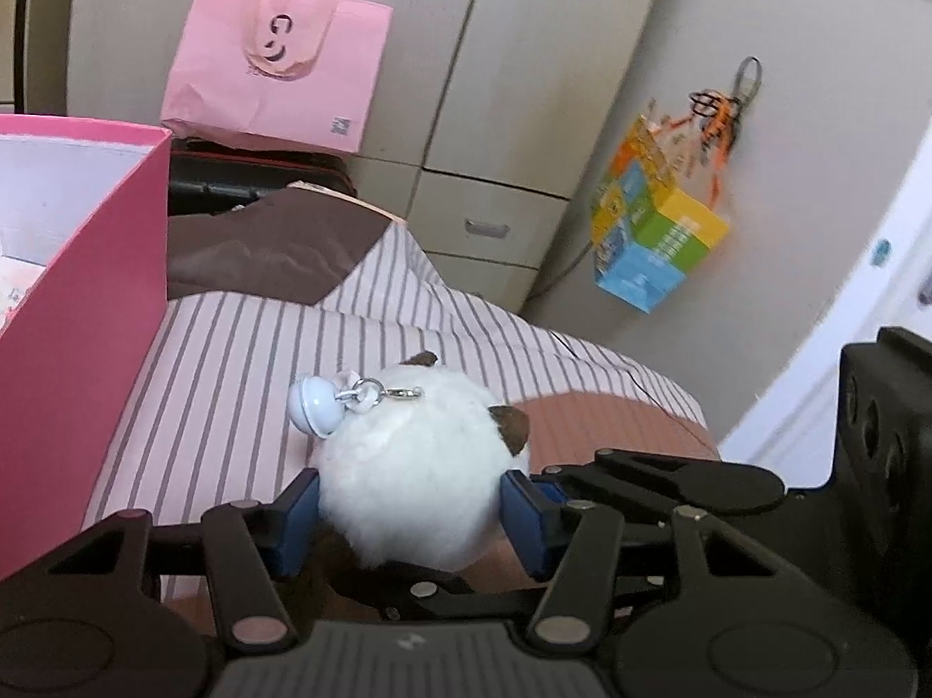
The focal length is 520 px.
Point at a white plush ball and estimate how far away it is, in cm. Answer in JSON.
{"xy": [411, 471], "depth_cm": 14.5}
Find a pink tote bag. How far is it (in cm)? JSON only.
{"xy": [272, 65], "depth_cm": 66.0}
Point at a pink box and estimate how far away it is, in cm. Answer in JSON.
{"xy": [73, 197], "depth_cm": 21.8}
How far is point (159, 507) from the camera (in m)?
0.192
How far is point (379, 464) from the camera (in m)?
0.144
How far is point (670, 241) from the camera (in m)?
0.618
